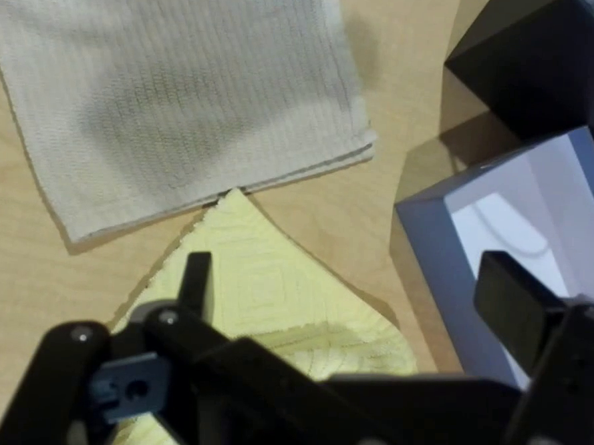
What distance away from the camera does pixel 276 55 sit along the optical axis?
0.320m

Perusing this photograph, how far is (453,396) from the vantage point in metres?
0.092

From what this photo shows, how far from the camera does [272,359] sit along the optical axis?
9.0cm

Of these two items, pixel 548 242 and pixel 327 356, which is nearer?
pixel 327 356

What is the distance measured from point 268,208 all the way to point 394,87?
0.130m

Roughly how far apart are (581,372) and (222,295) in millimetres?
236

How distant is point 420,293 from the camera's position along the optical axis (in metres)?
0.361

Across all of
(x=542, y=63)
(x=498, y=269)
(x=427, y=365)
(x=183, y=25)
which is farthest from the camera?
(x=427, y=365)

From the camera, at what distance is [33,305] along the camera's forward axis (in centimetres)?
27.0

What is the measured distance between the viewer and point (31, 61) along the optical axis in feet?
0.890

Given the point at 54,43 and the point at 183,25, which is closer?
the point at 54,43

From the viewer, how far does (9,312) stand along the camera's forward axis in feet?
0.871

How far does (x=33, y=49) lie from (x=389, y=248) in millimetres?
260

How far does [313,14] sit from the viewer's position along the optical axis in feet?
1.108

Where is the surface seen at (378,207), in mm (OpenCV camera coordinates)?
(57, -11, 351)

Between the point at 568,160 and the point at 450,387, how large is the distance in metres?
0.362

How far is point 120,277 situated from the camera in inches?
11.31

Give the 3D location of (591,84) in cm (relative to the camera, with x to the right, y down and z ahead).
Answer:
(18.1, -8.6, 32.0)

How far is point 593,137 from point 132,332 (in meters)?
0.355

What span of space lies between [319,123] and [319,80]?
30 mm

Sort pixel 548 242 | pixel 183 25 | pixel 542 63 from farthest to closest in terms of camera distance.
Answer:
pixel 548 242 > pixel 542 63 > pixel 183 25

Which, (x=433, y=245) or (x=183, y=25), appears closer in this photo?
(x=183, y=25)

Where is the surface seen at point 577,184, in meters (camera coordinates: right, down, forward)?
(0.216, -0.029, 0.399)
